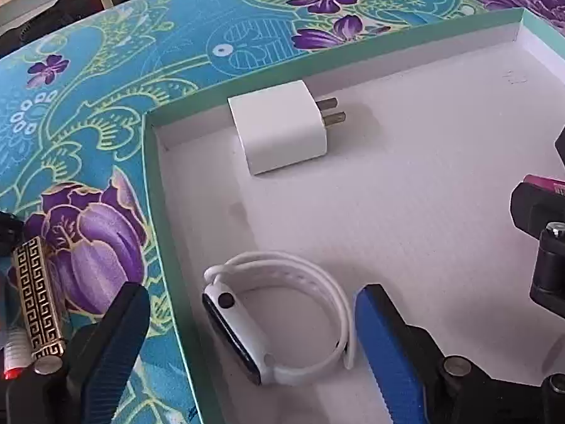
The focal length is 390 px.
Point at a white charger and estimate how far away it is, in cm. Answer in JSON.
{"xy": [280, 134], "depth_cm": 18.2}
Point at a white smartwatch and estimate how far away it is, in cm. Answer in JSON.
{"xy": [280, 319], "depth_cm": 15.4}
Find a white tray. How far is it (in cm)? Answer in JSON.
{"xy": [431, 196], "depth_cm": 17.5}
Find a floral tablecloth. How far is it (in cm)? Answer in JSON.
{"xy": [92, 95], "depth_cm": 26.1}
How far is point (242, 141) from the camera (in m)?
0.181
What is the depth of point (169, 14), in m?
0.308
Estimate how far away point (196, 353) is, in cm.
13.4
